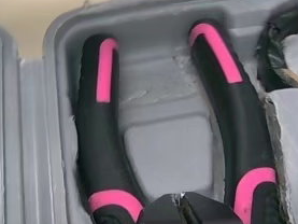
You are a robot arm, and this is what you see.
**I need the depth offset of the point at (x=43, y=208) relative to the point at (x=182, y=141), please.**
-0.032 m

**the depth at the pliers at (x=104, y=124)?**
0.124 m

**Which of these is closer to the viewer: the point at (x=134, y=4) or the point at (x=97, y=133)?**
the point at (x=97, y=133)

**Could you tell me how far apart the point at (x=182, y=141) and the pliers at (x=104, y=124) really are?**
0.030 m

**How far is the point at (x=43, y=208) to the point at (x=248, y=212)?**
0.053 m

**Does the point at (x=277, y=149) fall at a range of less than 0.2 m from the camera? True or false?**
true

